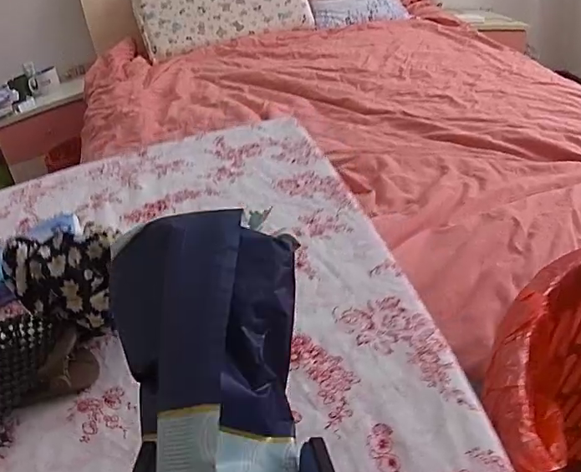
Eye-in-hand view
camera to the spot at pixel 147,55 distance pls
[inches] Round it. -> Approximately 75 in.
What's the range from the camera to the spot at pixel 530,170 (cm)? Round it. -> Roughly 91 cm from the viewpoint.
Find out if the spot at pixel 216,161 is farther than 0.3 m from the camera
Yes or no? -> yes
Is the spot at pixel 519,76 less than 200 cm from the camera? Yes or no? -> yes
